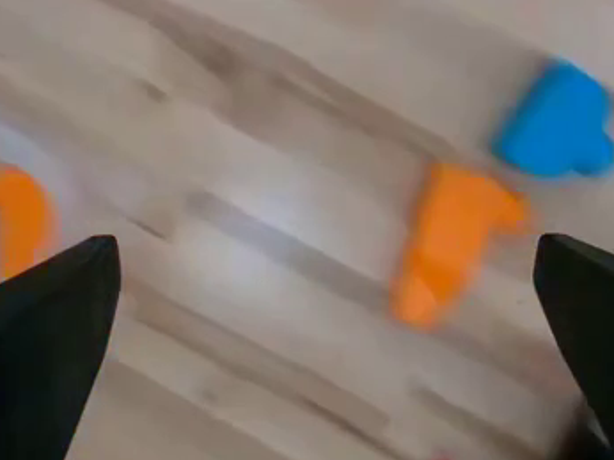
The side-to-side move that centers the gripper on the blue block located at [556, 142] is 5.5 inches to the right.
Centering the tool tip on the orange block located at [469, 208] calls for a sideways translation of 3.7 inches to the right.
The gripper's remaining advance to be level with the blue block located at [556, 142] is 8.4 inches.
Ignoring sideways offset, the orange block located at [469, 208] is ahead of the fingertips along the gripper's pointing direction by 8.1 inches.
